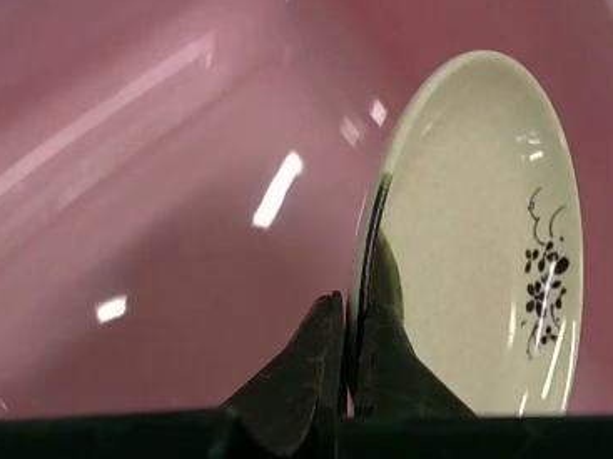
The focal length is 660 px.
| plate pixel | [485, 236] |
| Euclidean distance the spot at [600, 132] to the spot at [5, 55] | 24.1 cm |
